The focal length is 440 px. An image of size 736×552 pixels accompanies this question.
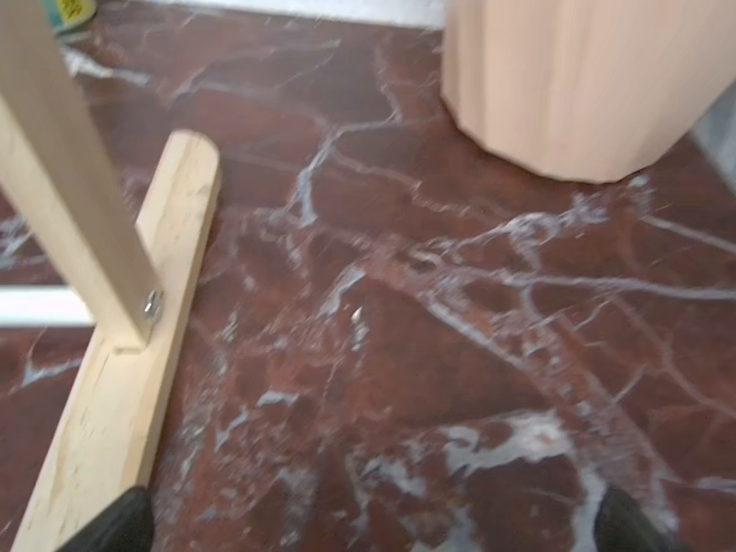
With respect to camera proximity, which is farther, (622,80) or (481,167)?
(481,167)

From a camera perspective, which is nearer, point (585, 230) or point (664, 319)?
point (664, 319)

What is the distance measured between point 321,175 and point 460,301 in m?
0.10

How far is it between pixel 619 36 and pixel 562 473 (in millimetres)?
177

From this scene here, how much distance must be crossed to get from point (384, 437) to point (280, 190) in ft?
0.44

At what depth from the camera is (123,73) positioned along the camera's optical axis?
11.31 inches

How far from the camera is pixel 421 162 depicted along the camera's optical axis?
10.54 inches

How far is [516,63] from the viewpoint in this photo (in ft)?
0.74

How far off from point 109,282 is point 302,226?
10.3 centimetres

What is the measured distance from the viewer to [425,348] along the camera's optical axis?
0.19 meters

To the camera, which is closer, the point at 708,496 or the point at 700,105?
the point at 708,496

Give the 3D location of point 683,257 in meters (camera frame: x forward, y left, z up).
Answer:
(0.244, -0.176, 0.010)

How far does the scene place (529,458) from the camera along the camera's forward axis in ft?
0.56

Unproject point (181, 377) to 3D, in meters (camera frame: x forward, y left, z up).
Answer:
(0.174, 0.072, -0.036)

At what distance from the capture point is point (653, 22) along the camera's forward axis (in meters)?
0.19

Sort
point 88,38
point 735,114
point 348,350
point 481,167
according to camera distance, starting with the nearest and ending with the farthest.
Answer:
point 348,350, point 481,167, point 88,38, point 735,114

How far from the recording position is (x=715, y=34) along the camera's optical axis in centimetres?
18.8

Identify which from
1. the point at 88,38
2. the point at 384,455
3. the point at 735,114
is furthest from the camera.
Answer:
the point at 735,114

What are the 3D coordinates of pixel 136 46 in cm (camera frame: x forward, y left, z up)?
(30.9, 16.5, 15.3)

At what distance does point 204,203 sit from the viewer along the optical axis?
0.21 meters

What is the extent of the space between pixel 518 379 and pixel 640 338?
0.07 m

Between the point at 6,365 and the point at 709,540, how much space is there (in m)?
0.27

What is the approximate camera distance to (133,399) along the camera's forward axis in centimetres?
15.6
